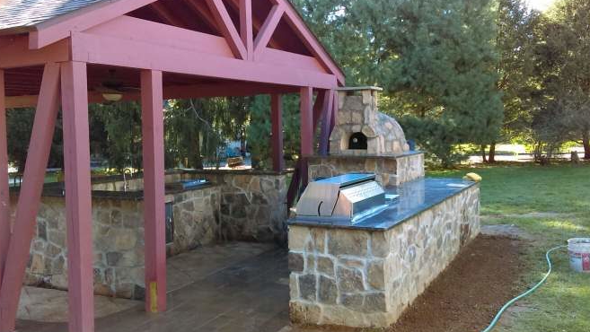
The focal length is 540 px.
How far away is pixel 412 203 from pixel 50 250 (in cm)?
432

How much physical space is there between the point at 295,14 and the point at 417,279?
424cm

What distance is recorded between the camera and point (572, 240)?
21.3 feet

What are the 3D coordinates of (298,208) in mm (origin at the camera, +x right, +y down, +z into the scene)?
(34, 411, 5203)

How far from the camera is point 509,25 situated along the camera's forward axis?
22.4 meters

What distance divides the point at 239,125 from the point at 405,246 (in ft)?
39.9

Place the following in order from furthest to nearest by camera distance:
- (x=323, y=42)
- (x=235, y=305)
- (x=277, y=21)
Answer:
1. (x=323, y=42)
2. (x=277, y=21)
3. (x=235, y=305)

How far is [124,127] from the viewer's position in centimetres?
1578

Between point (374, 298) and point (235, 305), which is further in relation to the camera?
point (235, 305)

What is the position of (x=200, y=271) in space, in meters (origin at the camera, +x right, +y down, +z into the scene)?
(-1.23, 1.37, 7.01)

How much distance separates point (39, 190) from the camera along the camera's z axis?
182 inches

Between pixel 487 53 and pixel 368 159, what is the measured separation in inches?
495

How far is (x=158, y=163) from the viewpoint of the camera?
208 inches

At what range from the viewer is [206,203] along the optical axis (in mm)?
8748

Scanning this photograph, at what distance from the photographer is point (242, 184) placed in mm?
9061

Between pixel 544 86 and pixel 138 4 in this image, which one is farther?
pixel 544 86

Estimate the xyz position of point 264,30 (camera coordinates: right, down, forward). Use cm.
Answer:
(-40, -178, 698)

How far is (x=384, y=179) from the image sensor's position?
8016mm

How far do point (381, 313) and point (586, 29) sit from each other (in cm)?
2088

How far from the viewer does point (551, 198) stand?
483 inches

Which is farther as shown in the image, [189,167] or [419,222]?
[189,167]

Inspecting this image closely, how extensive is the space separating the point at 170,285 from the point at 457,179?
16.2ft

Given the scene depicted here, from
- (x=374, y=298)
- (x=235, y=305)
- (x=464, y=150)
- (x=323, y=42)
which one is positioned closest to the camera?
(x=374, y=298)
